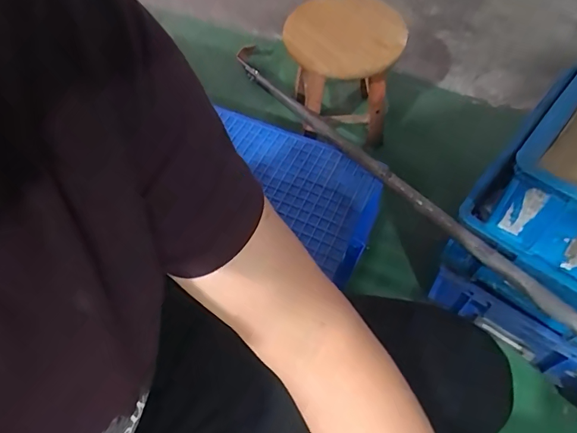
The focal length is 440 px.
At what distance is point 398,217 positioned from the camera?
95.1cm

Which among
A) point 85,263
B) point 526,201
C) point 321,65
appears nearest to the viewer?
point 85,263

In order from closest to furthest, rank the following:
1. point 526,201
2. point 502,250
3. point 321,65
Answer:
point 526,201 → point 502,250 → point 321,65

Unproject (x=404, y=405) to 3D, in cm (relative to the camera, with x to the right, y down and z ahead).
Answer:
(7.8, 12.7, 29.2)

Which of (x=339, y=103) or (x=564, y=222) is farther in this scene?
(x=339, y=103)

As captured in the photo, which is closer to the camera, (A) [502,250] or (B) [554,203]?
(B) [554,203]

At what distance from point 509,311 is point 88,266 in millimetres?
687

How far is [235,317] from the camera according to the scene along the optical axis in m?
0.28

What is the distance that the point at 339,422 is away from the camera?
0.31 meters

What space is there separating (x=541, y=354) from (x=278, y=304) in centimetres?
67.1

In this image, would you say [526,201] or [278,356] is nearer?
[278,356]

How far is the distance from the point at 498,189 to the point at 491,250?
0.14m

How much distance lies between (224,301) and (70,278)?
0.313 ft

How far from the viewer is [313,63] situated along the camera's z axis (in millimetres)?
930

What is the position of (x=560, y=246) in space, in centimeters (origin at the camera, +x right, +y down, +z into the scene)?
(33.9, 3.7, 53.7)

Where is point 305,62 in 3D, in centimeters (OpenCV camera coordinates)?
(3.6, -32.2, 91.1)

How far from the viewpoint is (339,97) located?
1158 millimetres

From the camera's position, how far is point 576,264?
541 mm

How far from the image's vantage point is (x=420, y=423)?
297 millimetres

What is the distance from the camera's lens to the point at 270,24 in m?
1.34

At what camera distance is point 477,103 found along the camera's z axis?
1154mm

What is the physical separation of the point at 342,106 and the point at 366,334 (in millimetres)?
939

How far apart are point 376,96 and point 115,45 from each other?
2.960 feet
